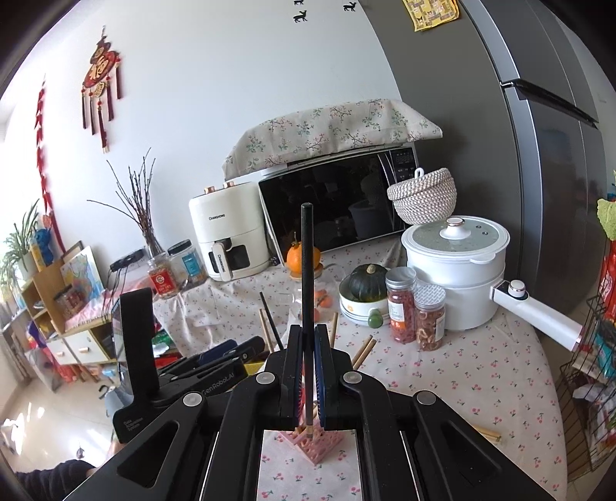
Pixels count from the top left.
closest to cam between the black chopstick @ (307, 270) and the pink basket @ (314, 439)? The black chopstick
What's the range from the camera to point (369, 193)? 0.619m
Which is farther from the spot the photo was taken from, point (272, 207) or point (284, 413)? Point (272, 207)
